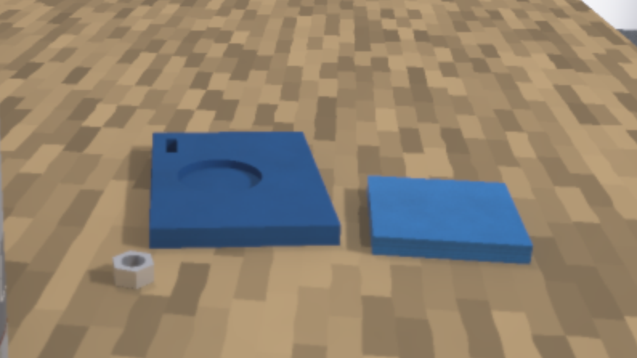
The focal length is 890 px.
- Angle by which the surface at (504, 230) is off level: 0 deg
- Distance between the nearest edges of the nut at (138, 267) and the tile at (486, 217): 3.1 in
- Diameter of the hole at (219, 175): 1.4 in
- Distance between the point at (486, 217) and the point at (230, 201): 3.8 in
